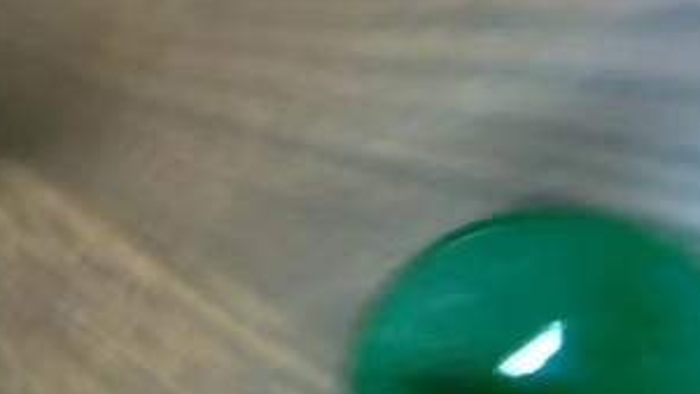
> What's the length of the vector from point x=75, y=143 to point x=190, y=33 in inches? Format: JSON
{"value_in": 2.1}
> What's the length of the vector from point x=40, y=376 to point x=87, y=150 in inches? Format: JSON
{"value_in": 3.1}
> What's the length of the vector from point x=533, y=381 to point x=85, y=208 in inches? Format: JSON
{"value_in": 5.7}
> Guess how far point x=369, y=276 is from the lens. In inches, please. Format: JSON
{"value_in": 8.5}
